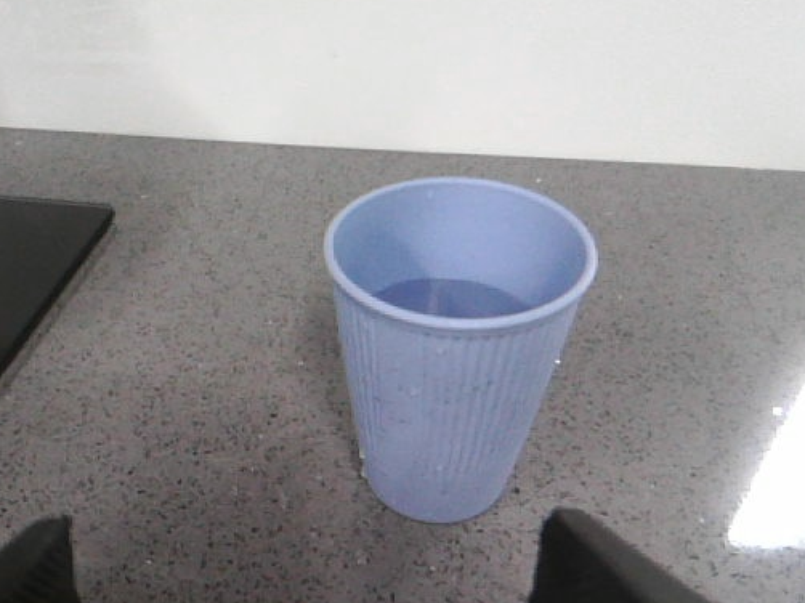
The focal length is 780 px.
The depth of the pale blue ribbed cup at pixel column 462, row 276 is 28.6 cm.
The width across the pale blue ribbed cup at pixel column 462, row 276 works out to 7.1 cm.
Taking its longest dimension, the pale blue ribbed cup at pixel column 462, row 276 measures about 11.5 cm.
